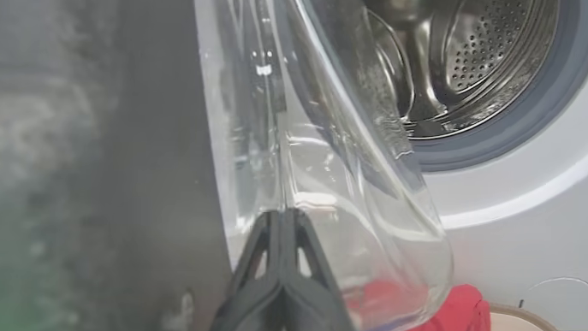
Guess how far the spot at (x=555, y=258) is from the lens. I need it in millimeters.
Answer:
564 mm.
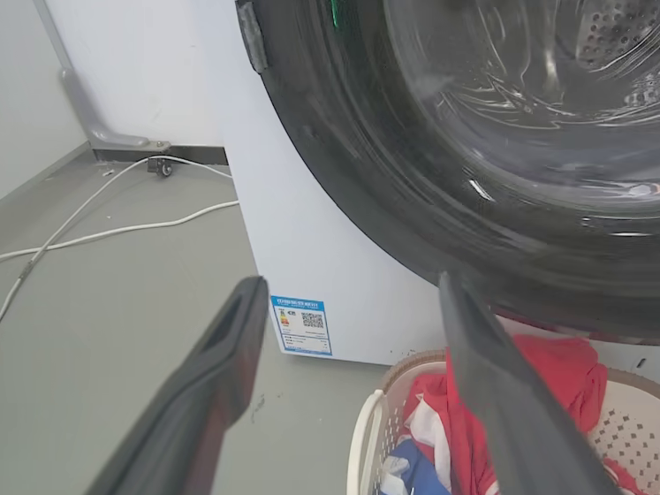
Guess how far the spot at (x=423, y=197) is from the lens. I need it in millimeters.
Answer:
358 mm.
